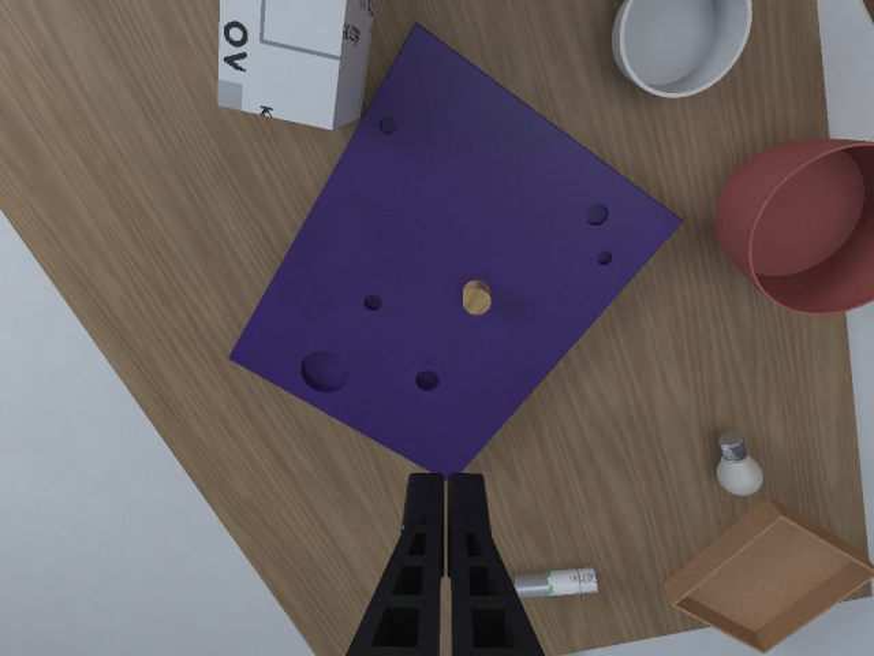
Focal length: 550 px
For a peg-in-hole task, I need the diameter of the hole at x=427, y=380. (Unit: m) 0.013 m
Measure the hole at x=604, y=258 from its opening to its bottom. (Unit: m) 0.005 m
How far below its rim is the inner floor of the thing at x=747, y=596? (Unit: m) 0.014 m
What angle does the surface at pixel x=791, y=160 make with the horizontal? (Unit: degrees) 87°
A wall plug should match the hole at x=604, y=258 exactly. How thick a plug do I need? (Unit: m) 0.007 m
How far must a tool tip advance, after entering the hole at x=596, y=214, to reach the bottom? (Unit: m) 0.005 m
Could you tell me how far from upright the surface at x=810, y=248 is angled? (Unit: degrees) 90°
